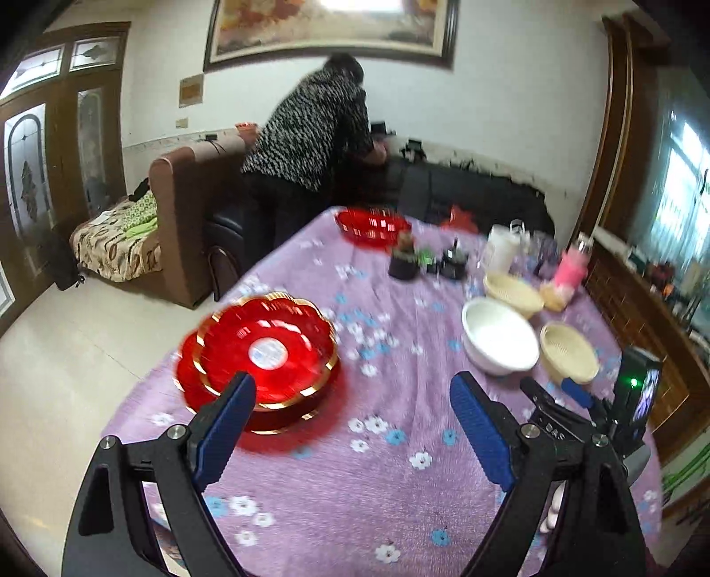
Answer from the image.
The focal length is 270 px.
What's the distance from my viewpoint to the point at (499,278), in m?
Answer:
0.54 metres.
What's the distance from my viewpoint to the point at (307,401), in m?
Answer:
0.25 metres.
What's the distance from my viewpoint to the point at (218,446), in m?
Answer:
0.07 metres.
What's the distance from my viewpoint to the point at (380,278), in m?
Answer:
0.55 metres.
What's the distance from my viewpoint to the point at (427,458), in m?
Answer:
0.26 metres.
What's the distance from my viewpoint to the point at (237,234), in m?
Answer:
1.27 metres.
